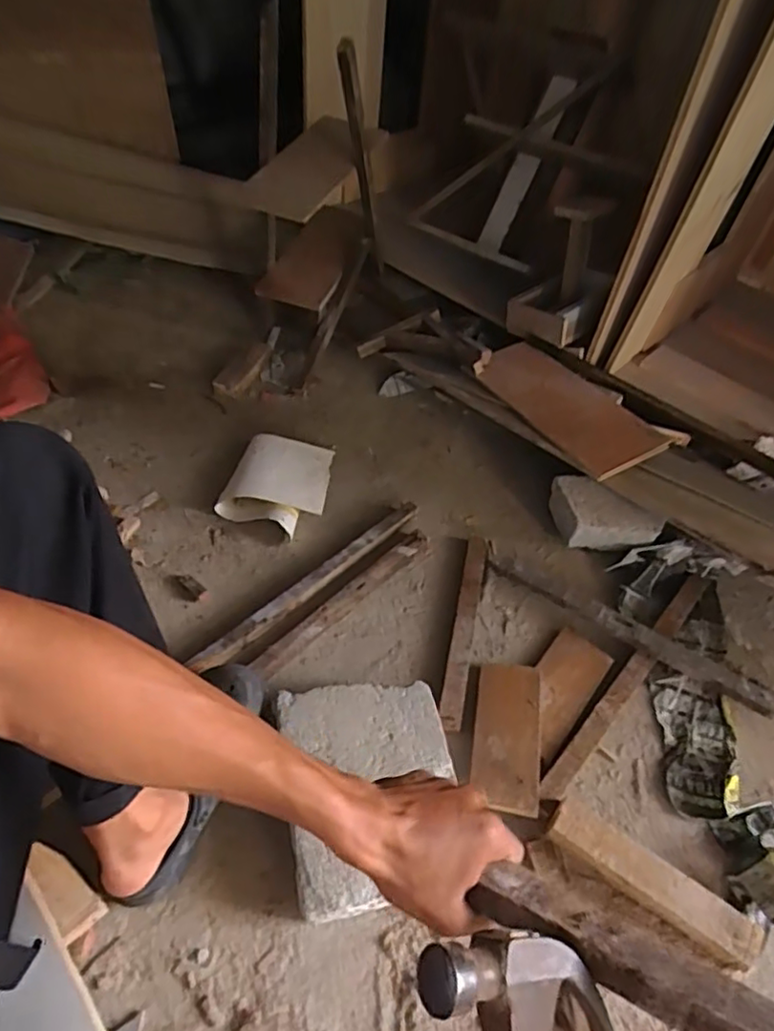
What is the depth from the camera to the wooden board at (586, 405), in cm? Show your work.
Opposite edges: (475, 364), (639, 463)
Actual size across the view ≈ 37.2 cm
Apparent size = sqrt((639 - 475)^2 + (463 - 364)^2) = 192 px
Focal length ≈ 600 px
Depth = focal length * actual size / apparent size = 600 * 37.2 / 192 = 116.2 cm
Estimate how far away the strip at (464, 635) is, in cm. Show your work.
Opposite edges: (477, 537), (448, 732)
Actual size across the view ≈ 30.5 cm
Apparent size = sqrt((477 - 448)^2 + (732 - 537)^2) = 197 px
Depth = focal length * actual size / apparent size = 600 * 30.5 / 197 = 92.9 cm
